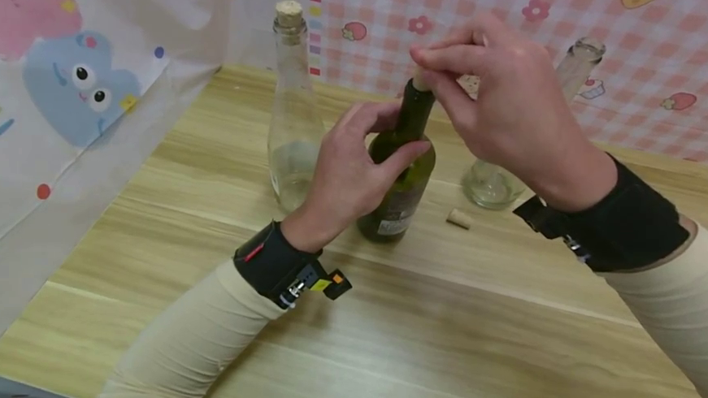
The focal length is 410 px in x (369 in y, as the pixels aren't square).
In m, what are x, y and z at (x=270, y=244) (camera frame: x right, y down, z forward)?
(-0.075, 0.045, 0.372)

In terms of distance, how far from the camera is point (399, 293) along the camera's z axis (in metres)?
0.535

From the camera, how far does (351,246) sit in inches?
22.10

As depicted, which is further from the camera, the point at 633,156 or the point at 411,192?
the point at 633,156

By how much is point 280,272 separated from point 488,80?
0.835 feet

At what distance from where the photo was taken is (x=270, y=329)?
50.5cm

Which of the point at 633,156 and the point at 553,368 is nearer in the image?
the point at 553,368

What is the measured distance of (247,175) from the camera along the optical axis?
63.7cm

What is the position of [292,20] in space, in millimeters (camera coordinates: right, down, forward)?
(-50, -161, 318)

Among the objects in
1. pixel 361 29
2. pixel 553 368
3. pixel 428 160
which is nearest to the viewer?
pixel 428 160

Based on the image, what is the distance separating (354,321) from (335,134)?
27.7cm

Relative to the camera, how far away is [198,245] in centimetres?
54.8

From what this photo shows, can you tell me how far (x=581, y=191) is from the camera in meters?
0.252

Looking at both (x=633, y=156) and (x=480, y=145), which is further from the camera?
(x=633, y=156)

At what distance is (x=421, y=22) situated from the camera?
58.2 centimetres

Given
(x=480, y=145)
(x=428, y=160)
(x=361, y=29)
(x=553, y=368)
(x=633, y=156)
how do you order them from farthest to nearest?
(x=633, y=156) > (x=361, y=29) > (x=553, y=368) > (x=428, y=160) > (x=480, y=145)

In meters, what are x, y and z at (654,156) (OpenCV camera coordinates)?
(0.520, -0.082, 0.687)

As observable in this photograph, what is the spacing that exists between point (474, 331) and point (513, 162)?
0.328 m

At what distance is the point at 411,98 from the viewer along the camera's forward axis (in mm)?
347

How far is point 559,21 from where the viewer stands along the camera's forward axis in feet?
1.739

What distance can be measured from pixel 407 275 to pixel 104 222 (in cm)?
41.5

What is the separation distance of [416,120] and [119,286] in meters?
0.423

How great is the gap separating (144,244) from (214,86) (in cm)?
33.8
